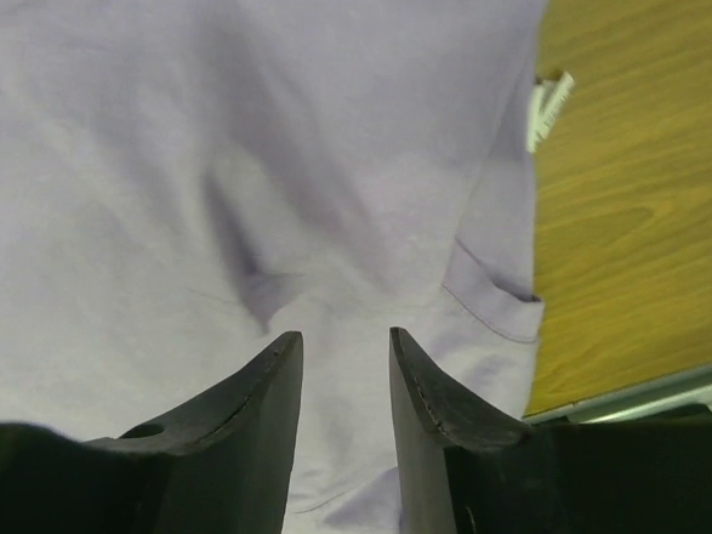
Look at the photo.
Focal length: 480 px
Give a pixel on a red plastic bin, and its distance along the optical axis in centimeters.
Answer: No red plastic bin in this image
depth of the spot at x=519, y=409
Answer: ~26.2 centimetres
